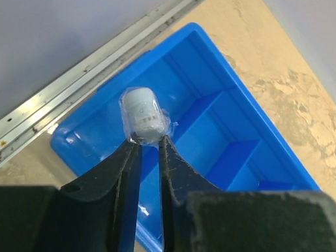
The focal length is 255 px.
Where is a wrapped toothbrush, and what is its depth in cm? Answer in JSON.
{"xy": [141, 114], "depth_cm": 13.8}
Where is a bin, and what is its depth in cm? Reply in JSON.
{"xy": [225, 154], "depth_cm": 35.4}
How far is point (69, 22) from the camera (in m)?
0.209
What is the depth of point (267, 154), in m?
0.335
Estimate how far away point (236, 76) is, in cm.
29.8
